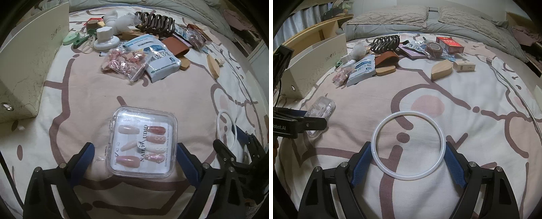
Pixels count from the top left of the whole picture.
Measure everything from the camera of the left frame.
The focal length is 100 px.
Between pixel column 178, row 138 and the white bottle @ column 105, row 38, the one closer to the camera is pixel column 178, row 138.
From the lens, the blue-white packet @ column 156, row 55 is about 140 mm away.
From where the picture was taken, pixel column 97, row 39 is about 144 mm away.
